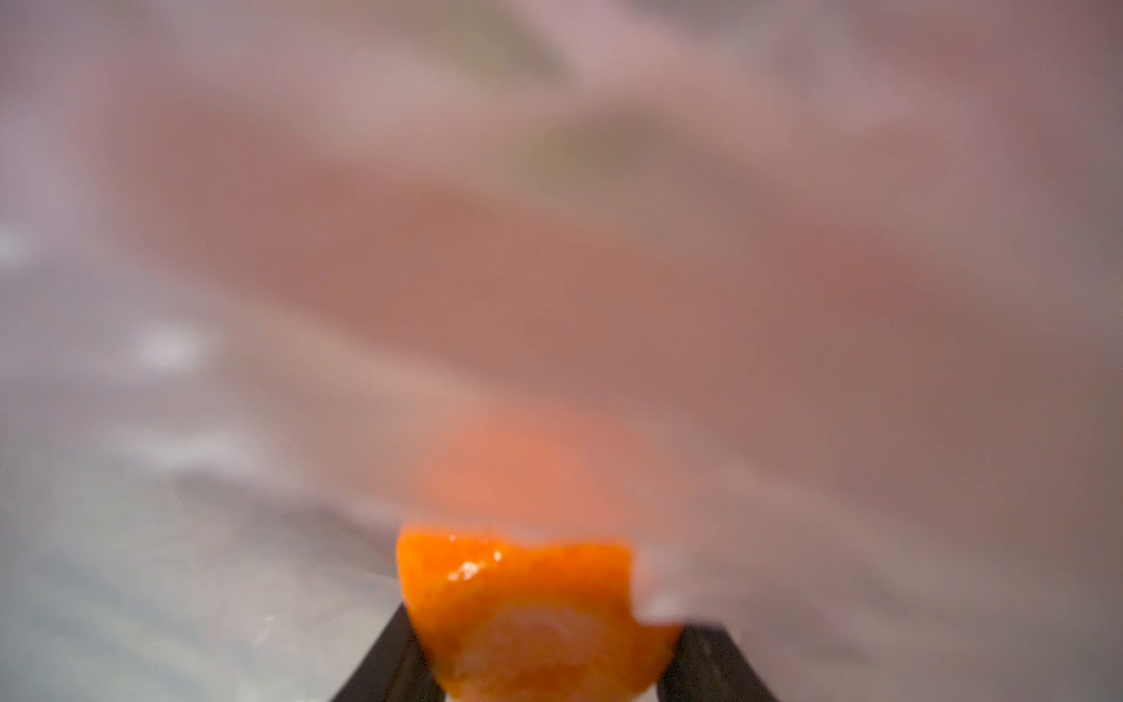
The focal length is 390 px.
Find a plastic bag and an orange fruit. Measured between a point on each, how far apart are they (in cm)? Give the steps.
Plastic bag: at (750, 232), depth ≈ 11.1 cm
Orange fruit: at (528, 627), depth ≈ 6.3 cm
Offset across the image ≈ 9.4 cm
Depth offset = 11.1 − 6.3 = 4.8 cm
Distance = √(offset across the image² + depth offset²) = √(9.4² + 4.8²) = 10.6 cm
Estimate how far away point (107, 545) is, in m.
0.138
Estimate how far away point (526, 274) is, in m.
0.115
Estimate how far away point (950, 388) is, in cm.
11.5
